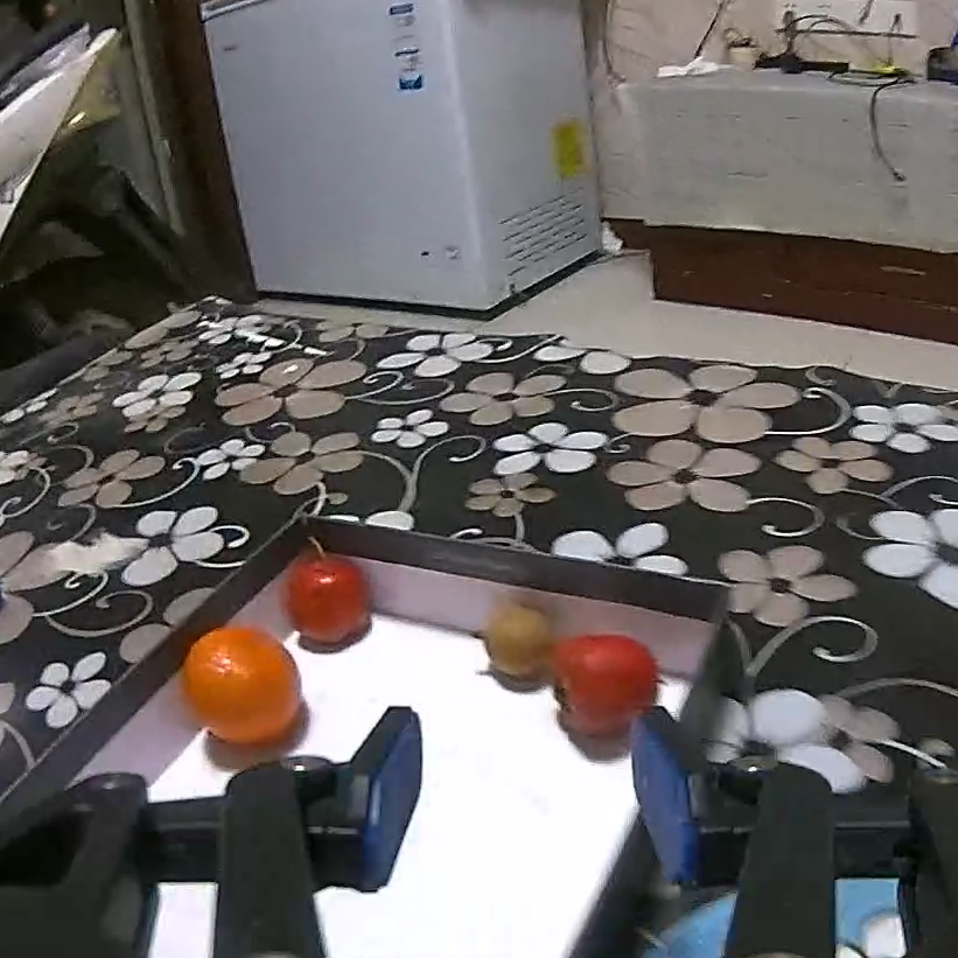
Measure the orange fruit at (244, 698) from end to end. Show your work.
Actual size ≈ 4.0 cm
Edges: (232, 627), (252, 745)
Size in the image = √((252 - 232)² + (745 - 627)²) = 120 px
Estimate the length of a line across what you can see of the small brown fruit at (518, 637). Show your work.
Actual size ≈ 2.6 cm
Edges: (508, 678), (527, 605)
Size in the image = √((527 - 508)² + (678 - 605)²) = 75 px
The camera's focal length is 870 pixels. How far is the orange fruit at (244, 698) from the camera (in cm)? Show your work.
Depth = focal length × actual size / size in the image = 870 × 4.0 / 120 = 29.0 cm
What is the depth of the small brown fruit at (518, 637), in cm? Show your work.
Depth = focal length × actual size / size in the image = 870 × 2.6 / 75 = 30.2 cm
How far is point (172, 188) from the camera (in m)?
2.165
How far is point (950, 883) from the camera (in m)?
0.065
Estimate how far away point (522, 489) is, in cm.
42.1
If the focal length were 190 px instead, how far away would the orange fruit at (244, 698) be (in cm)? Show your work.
Depth = focal length × actual size / size in the image = 190 × 4.0 / 120 = 6.3 cm
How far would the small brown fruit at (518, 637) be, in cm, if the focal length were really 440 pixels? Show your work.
Depth = focal length × actual size / size in the image = 440 × 2.6 / 75 = 15.3 cm
